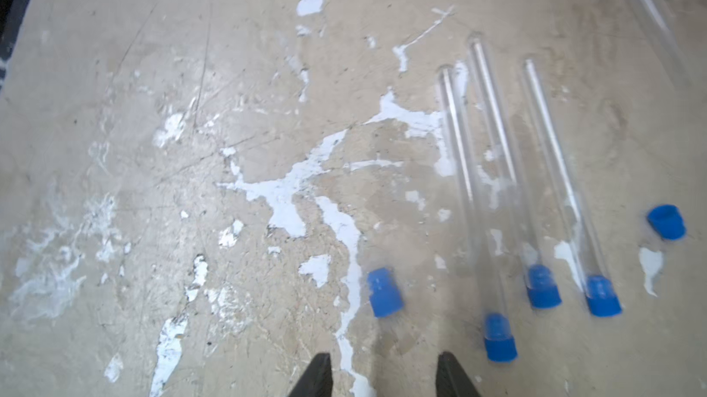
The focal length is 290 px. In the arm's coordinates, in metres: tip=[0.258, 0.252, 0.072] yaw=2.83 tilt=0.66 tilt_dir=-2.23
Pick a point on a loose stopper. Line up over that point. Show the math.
Loose stopper: at (385, 292)
Where the gripper would land: (355, 325)
Offset right in the image: about 0.015 m
Offset up in the image: about 0.016 m
Image right, in the arm's axes = (cos(yaw), sin(yaw)) = (cos(2.83), sin(2.83)) = (-0.952, 0.307)
Image up, in the arm's axes = (-sin(yaw), cos(yaw)) = (-0.307, -0.952)
Move = offset right * image right + offset up * image up = 0.015 * (-0.952, 0.307) + 0.016 * (-0.307, -0.952) = (-0.019, -0.011) m
Target = tip + move = (0.258, 0.252) + (-0.019, -0.011) = (0.239, 0.241) m
Length of the move = sqrt((-0.019)^2 + (-0.011)^2) = 0.022 m
Lined up before the move (within 0.02 m)? 0.022 >= 0.02, so no
